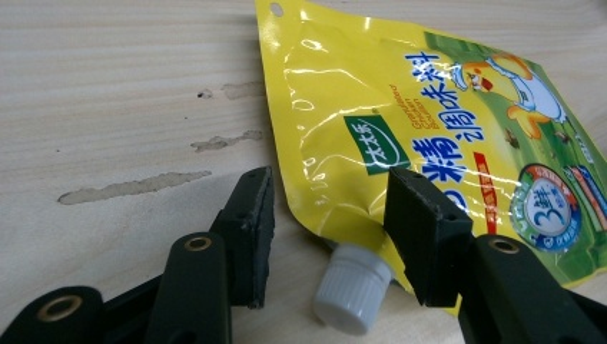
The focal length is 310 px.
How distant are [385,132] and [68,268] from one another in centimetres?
12.5

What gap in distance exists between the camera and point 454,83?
162 millimetres

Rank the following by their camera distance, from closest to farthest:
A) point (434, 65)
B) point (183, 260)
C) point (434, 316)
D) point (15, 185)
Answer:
1. point (183, 260)
2. point (15, 185)
3. point (434, 316)
4. point (434, 65)

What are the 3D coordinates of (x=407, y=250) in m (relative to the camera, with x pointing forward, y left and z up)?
(0.084, -0.028, -0.021)

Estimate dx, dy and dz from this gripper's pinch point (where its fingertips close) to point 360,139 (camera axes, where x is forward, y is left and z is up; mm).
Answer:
(17, -14, 21)

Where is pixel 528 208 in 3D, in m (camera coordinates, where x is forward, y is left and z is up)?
(0.141, -0.103, -0.017)

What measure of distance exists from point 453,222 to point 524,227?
98 mm

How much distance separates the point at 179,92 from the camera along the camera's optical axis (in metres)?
0.134

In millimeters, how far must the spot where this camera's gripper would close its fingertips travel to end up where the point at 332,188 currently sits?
9

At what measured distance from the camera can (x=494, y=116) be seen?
0.155 m

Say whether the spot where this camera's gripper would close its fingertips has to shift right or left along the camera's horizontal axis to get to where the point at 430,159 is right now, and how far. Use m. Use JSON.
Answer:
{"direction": "right", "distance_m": 0.044}

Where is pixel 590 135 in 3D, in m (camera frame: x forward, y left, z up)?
(0.225, -0.209, 0.027)

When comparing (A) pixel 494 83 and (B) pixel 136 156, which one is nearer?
(B) pixel 136 156

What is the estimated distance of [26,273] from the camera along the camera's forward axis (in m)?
0.091

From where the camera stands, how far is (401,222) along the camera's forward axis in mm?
88

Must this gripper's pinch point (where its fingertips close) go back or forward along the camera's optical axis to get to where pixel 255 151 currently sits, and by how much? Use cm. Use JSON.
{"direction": "forward", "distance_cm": 2.0}

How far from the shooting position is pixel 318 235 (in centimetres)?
12.5

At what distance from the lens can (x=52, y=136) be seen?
4.32 inches

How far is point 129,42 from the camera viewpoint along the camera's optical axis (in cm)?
13.6

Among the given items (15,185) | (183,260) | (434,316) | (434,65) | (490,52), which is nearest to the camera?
(183,260)

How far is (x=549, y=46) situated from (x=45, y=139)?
13.94 inches

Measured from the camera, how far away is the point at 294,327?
10.8 cm

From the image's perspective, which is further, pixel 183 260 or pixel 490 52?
pixel 490 52

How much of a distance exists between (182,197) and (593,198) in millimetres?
197

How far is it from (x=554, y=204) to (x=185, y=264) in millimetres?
165

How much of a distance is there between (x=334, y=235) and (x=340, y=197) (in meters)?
0.015
